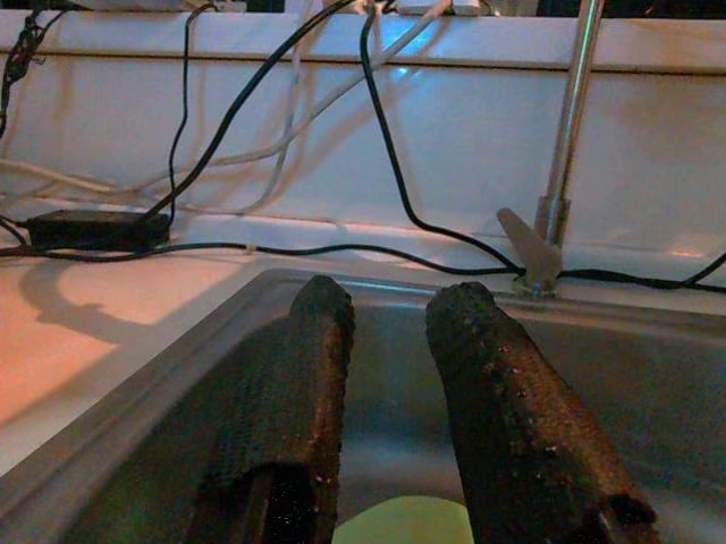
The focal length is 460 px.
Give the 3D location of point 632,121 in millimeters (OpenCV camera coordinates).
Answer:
(231, -122, 379)

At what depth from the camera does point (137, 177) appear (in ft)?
1.57

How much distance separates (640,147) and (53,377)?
0.46 metres

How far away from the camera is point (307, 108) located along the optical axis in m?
0.42

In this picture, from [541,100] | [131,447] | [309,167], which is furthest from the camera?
[309,167]

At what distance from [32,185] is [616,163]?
1.990ft

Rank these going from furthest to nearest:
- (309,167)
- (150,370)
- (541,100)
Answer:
1. (309,167)
2. (541,100)
3. (150,370)

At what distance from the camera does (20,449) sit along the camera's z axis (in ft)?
0.65

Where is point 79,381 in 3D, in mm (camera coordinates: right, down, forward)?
(-155, 64, 249)

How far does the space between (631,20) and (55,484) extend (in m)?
0.46

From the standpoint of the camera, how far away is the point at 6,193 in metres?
0.52

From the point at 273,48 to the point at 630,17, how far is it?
29.9 cm

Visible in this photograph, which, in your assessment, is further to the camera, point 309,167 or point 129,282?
point 309,167

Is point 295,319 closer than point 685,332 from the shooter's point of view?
Yes

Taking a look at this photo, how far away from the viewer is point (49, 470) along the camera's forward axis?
0.18 m

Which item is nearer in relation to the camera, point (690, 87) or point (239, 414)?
point (239, 414)

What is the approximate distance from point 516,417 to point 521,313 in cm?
31.9

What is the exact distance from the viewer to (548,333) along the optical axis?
0.35m

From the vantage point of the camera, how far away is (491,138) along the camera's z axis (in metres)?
0.40

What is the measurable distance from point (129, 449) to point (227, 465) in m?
0.18

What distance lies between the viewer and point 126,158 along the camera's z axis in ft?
1.56

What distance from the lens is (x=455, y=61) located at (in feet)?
1.26

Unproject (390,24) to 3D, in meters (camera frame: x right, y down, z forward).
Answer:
(0.026, -0.200, 0.372)
